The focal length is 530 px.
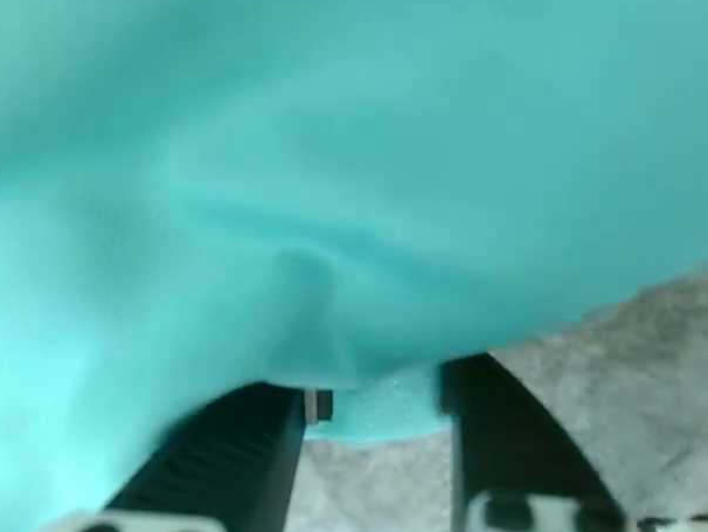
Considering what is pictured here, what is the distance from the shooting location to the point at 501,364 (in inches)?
4.67

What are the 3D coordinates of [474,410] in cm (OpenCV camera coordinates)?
(2.3, 2.8, 10.2)

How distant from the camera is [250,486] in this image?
8.5 cm

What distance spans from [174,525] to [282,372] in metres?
0.043

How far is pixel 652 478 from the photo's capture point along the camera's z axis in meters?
0.166

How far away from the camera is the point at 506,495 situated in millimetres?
80

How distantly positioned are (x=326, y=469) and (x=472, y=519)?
6.9 cm

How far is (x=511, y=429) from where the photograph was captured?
0.097 metres

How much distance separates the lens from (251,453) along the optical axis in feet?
0.306

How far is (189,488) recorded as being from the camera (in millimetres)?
84

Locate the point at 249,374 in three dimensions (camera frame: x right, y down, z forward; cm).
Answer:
(-2.2, 2.3, 11.2)

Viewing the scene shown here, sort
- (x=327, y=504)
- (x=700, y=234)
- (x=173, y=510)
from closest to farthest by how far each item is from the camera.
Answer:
1. (x=173, y=510)
2. (x=700, y=234)
3. (x=327, y=504)

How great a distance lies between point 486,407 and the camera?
0.340ft

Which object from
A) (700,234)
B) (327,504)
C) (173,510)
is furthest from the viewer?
(327,504)

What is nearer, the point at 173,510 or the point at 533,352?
the point at 173,510

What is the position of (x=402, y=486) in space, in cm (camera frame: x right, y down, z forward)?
(1.4, 6.2, 14.7)

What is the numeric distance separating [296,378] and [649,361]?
9.1cm

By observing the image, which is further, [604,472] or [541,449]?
[604,472]

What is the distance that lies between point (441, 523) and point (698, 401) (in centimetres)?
8.2

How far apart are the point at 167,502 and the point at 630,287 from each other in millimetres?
105

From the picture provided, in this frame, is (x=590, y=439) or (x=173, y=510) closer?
(x=173, y=510)

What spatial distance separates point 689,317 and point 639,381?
2.2 centimetres

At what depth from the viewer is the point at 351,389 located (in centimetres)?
12.0
